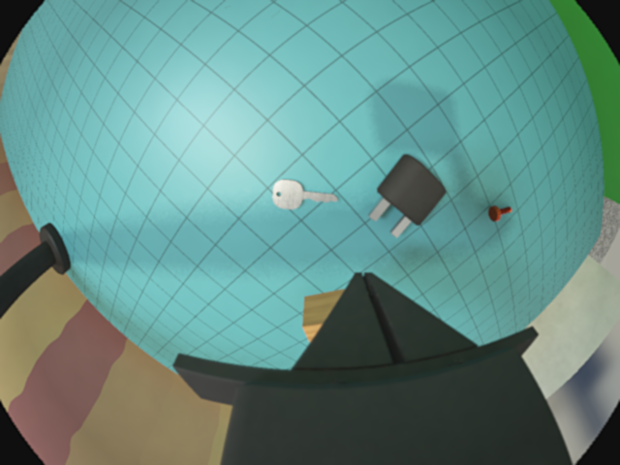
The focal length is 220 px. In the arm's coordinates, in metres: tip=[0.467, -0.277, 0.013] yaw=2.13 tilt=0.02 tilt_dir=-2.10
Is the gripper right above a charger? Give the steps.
Charger: pixel (408, 193)
Where the gripper would land: (346, 227)
Offset right in the picture ~ 0.034 m
Offset up in the picture ~ 0.035 m
Picture right, in the arm's axes = (cos(yaw), sin(yaw)) = (cos(2.13), sin(2.13)) = (-0.531, 0.848)
Picture up, in the arm's axes = (-sin(yaw), cos(yaw)) = (-0.848, -0.531)
Move = offset right * picture right + offset up * picture up = 0.034 * (-0.531, 0.848) + 0.035 * (-0.848, -0.531) = (-0.048, 0.010) m
Goal = tip + move = (0.467, -0.277) + (-0.048, 0.010) = (0.419, -0.267) m
Distance to move = sqrt((-0.048)**2 + 0.010**2) = 0.049 m
Lined up (within 0.02 m)? 0.049 >= 0.02, so no
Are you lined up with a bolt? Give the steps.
Bolt: pixel (497, 212)
Where the gripper would land: (346, 227)
Offset right in the picture ~ 0.134 m
Offset up in the picture ~ 0.024 m
Picture right, in the arm's axes = (cos(yaw), sin(yaw)) = (cos(2.13), sin(2.13)) = (-0.531, 0.848)
Picture up, in the arm's axes = (-sin(yaw), cos(yaw)) = (-0.848, -0.531)
Move = offset right * picture right + offset up * picture up = 0.134 * (-0.531, 0.848) + 0.024 * (-0.848, -0.531) = (-0.092, 0.101) m
Goal = tip + move = (0.467, -0.277) + (-0.092, 0.101) = (0.375, -0.176) m
Distance to move = sqrt((-0.092)**2 + 0.101**2) = 0.137 m
Lined up (within 0.02 m)? 0.137 >= 0.02, so no
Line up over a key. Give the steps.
Key: pixel (296, 195)
Where the gripper would land: (346, 227)
Offset right in the picture ~ -0.037 m
Offset up in the picture ~ 0.026 m
Picture right, in the arm's axes = (cos(yaw), sin(yaw)) = (cos(2.13), sin(2.13)) = (-0.531, 0.848)
Picture up, in the arm's axes = (-sin(yaw), cos(yaw)) = (-0.848, -0.531)
Move = offset right * picture right + offset up * picture up = -0.037 * (-0.531, 0.848) + 0.026 * (-0.848, -0.531) = (-0.002, -0.045) m
Goal = tip + move = (0.467, -0.277) + (-0.002, -0.045) = (0.465, -0.322) m
Distance to move = sqrt((-0.002)**2 + (-0.045)**2) = 0.045 m
Already lined up (within 0.02 m)? 0.045 >= 0.02, so no
